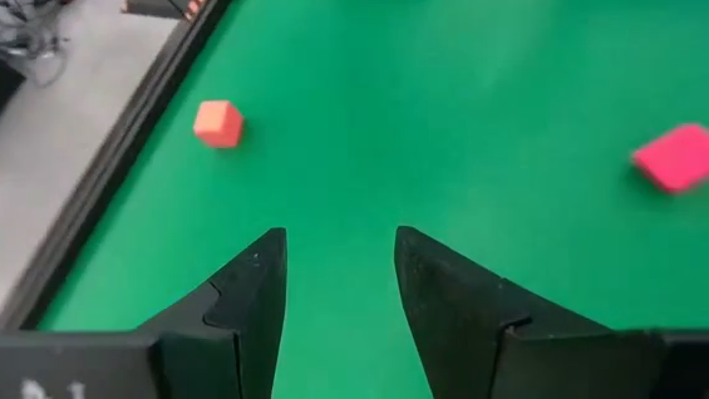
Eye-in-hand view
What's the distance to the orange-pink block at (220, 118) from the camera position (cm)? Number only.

36.1

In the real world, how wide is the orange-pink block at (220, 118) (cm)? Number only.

4.0

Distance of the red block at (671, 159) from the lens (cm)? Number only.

24.2

